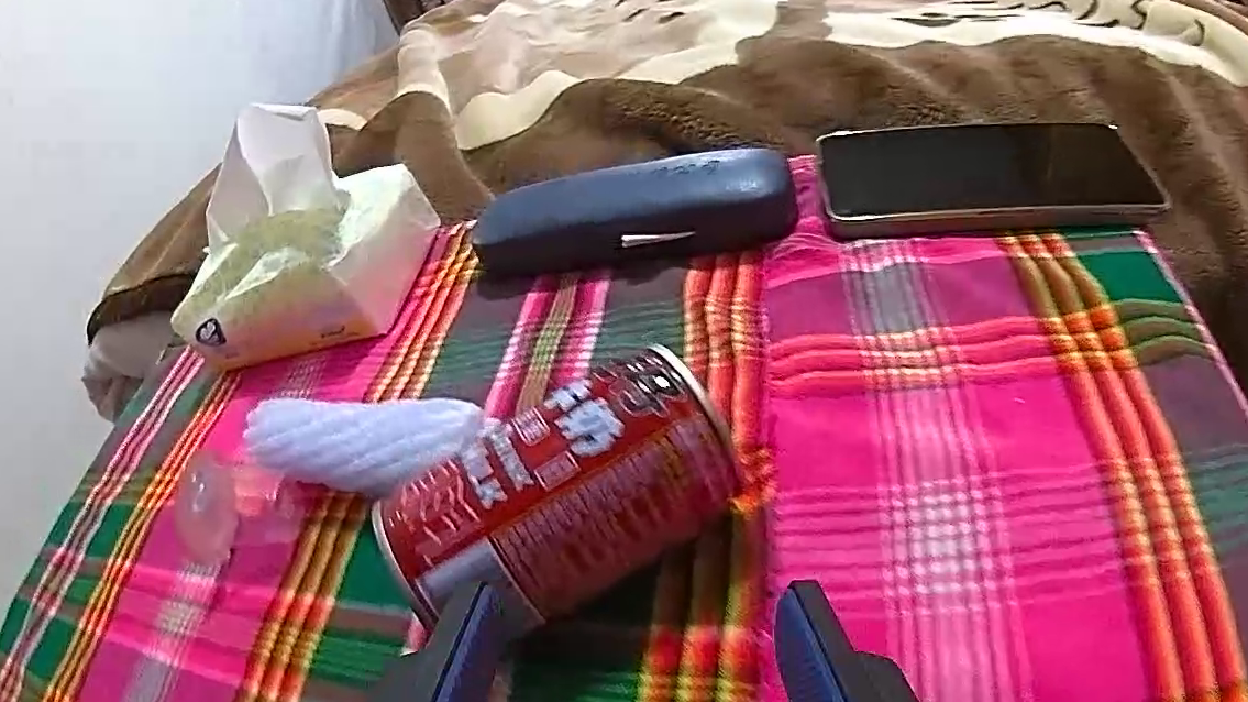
### Relative to the phone at (967, 175), which way is the red can at (613, 472) in the photo: right or left?
Left.

### So the gripper opens to 0.03 meters. Is the red can at (613, 472) too wide for it?
Yes.

### Relative to the photo, should the red can at (613, 472) be pushed down or up so it arrives at the phone at (967, 175)?
Up.

### Toward the phone at (967, 175): does the red can at (613, 472) go closer to the camera or farther from the camera?
Farther.

